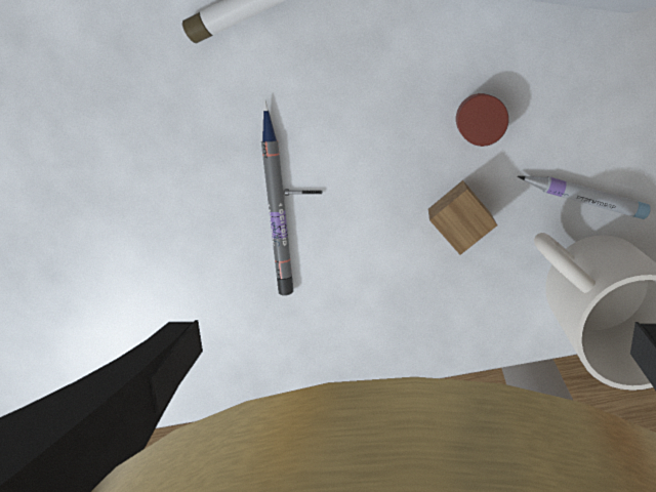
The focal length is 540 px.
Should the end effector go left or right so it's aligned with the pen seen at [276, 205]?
Left, judging by the image.
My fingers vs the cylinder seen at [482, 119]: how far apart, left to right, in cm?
4.1 centimetres to the right, approximately.
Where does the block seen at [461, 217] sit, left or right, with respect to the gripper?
Right!
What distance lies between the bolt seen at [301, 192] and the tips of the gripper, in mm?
That's about 267 millimetres.
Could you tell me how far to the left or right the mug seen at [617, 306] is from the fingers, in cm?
Something like 14.7 centimetres to the right.
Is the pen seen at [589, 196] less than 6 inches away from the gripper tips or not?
No
